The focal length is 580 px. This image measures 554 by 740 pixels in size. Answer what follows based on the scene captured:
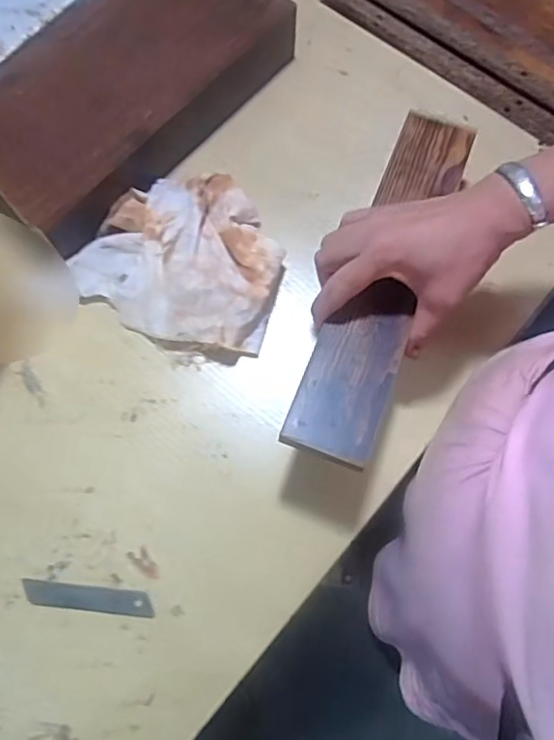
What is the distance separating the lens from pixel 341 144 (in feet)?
1.849

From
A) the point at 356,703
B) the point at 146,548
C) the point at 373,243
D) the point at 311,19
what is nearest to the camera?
the point at 373,243

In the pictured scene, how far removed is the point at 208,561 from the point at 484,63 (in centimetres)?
50.1

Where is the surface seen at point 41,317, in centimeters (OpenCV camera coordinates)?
(-20.3, -4.6, 50.6)

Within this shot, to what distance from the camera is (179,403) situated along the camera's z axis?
0.486m

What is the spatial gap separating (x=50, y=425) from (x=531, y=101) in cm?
51.4

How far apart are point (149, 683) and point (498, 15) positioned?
620mm

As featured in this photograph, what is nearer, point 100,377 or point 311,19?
point 100,377

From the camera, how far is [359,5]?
0.583 m

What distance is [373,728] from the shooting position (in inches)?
49.16

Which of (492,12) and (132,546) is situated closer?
(132,546)

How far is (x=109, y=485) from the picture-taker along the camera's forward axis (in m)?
0.465

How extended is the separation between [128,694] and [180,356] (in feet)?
0.845

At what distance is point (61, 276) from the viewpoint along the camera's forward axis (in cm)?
50.6

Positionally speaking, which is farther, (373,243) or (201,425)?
(201,425)

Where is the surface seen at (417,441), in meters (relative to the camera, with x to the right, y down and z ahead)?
(0.112, 0.057, 0.467)

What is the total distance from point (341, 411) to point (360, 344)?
1.99 inches

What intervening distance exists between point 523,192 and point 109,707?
0.456 metres

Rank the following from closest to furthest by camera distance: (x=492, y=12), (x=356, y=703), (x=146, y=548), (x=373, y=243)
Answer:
(x=373, y=243), (x=146, y=548), (x=492, y=12), (x=356, y=703)

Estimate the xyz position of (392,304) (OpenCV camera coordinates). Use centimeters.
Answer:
(8.3, -4.7, 42.1)

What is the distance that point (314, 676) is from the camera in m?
1.289

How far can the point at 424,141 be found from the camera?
48.8 cm

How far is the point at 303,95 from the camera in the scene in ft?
1.875
